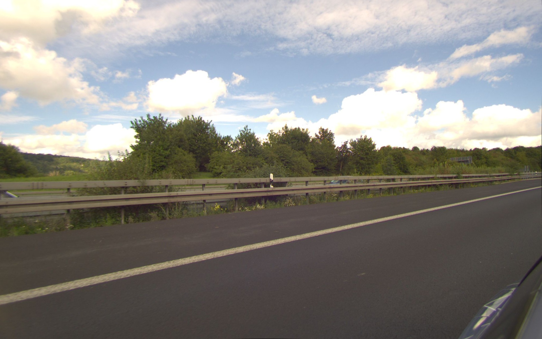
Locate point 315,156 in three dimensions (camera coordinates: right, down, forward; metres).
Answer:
(7.83, -1.58, 45.85)

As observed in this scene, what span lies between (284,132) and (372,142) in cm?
1814

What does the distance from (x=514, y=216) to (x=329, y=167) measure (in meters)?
38.7

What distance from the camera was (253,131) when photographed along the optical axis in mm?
44888

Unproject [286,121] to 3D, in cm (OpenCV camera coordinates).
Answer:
(329, -735, 4814)

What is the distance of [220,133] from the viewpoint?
57624 millimetres

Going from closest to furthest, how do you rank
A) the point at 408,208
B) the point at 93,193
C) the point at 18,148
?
the point at 93,193 < the point at 408,208 < the point at 18,148

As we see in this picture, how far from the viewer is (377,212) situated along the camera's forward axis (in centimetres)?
944

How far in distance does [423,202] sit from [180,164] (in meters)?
26.0

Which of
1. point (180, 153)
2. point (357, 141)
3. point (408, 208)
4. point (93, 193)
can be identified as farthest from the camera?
point (357, 141)

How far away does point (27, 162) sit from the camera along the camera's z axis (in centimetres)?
6291

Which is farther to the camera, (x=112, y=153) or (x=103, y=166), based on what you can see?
(x=112, y=153)

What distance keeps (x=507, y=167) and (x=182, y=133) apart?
42660mm

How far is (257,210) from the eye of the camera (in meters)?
9.68

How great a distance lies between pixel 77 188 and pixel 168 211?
2619 mm

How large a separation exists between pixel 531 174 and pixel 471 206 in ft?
157

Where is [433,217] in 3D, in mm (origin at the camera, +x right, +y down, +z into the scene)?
(5086, 1502, 8584)

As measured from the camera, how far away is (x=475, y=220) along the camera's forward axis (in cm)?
805

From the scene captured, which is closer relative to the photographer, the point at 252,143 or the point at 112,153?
the point at 112,153

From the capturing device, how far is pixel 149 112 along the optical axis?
3353cm

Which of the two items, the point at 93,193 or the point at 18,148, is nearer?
the point at 93,193

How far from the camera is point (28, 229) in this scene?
6828mm

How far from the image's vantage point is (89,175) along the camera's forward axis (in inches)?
330
